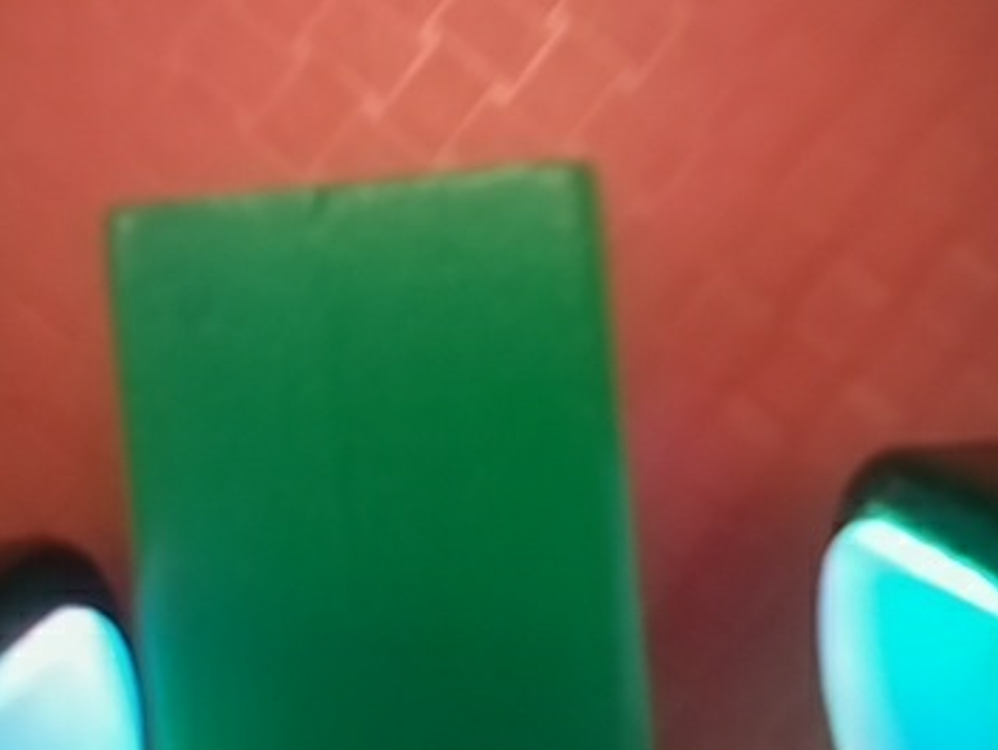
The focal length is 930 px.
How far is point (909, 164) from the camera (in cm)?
8.6
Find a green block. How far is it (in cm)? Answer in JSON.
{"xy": [390, 638], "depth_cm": 5.4}
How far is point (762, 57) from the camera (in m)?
0.086
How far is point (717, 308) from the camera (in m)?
0.085
